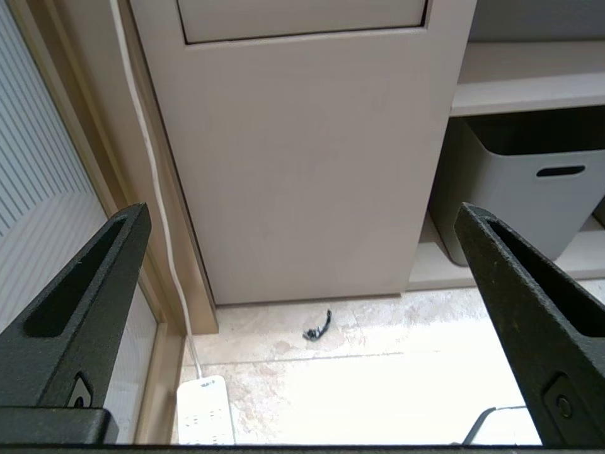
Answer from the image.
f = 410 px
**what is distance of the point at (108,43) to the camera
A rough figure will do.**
I'd say 42 cm.

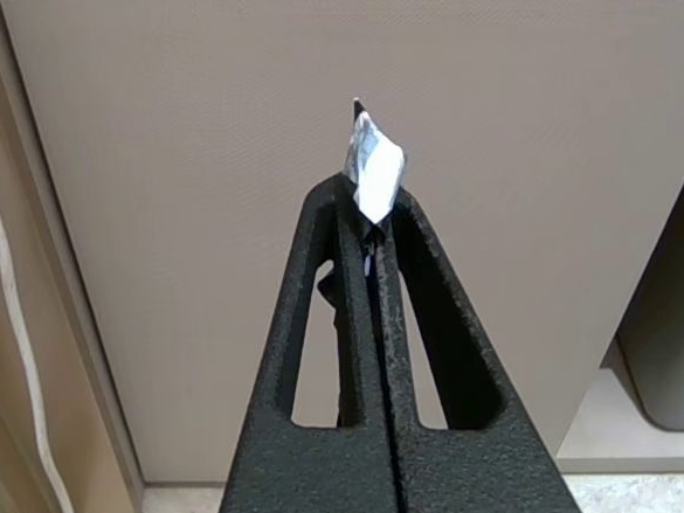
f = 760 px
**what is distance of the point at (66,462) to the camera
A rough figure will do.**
I'd say 59 cm.

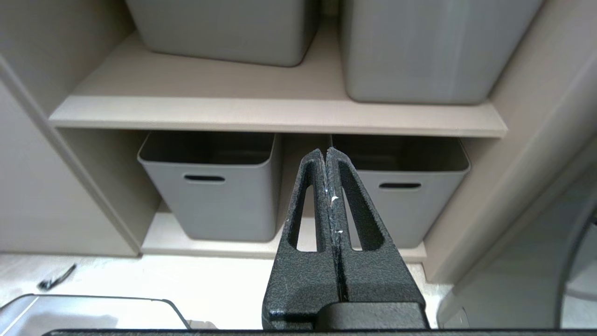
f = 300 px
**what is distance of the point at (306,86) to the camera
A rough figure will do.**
I'd say 51 cm.

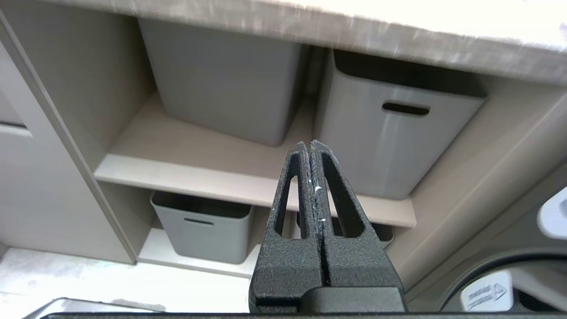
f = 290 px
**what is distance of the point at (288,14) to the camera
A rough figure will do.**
I'd say 28 cm.

